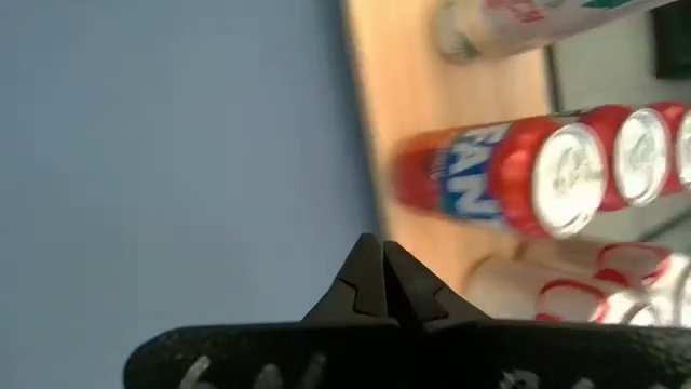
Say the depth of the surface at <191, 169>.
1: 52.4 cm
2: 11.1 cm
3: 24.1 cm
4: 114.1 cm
3
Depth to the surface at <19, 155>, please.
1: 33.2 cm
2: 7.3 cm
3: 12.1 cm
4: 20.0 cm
4
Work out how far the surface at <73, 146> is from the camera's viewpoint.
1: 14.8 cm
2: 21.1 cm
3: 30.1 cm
2
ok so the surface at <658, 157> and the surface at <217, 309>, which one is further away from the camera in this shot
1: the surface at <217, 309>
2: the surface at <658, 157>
1
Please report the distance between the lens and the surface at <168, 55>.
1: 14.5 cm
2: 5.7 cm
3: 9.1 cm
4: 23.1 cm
4
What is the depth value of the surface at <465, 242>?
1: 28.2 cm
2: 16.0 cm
1
